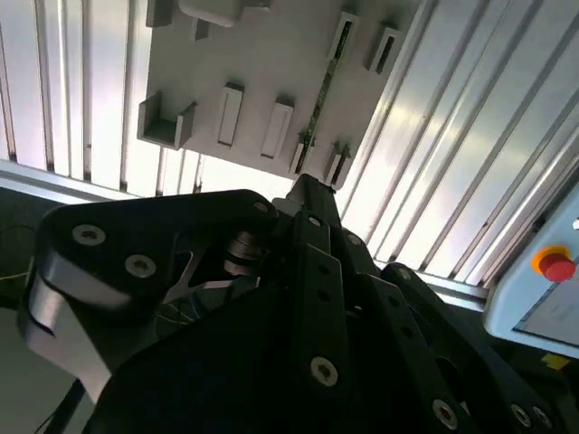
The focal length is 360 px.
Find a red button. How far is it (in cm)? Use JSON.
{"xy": [555, 266], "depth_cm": 35.6}
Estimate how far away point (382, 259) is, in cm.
42.7
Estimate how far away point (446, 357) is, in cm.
10.0
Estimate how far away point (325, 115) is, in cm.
33.3
